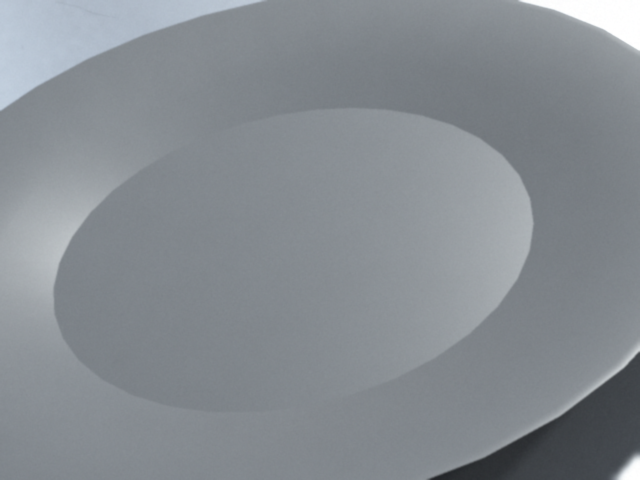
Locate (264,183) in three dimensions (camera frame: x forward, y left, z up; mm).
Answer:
(551, 18, 19)

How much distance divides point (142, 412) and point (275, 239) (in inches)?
3.27

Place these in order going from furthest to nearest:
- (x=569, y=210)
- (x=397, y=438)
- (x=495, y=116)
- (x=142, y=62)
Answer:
(x=142, y=62), (x=495, y=116), (x=569, y=210), (x=397, y=438)

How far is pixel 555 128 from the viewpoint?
53.6 centimetres

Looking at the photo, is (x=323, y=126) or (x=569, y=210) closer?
(x=569, y=210)

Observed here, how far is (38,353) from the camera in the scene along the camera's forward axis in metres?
0.496

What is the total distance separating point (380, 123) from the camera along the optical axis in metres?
0.567

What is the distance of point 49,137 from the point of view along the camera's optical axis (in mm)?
580

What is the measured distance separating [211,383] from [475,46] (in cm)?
17.1

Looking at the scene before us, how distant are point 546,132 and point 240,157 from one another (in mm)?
104

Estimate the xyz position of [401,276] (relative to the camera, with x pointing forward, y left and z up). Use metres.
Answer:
(0.498, -0.024, -0.011)

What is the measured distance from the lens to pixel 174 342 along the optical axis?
0.493 metres

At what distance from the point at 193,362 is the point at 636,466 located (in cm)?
13.3

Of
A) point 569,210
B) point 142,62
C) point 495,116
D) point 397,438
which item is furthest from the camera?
point 142,62

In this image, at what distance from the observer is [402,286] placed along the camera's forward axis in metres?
0.494

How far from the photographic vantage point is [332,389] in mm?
464

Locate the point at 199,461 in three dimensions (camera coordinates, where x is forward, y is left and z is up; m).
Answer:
(0.438, 0.032, -0.058)

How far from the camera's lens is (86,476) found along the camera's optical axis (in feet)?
1.431

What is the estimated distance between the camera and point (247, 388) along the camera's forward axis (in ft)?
1.544

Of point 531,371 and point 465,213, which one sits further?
point 465,213

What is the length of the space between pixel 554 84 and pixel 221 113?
0.388ft

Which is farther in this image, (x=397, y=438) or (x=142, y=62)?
(x=142, y=62)

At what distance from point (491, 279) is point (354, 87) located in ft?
0.395
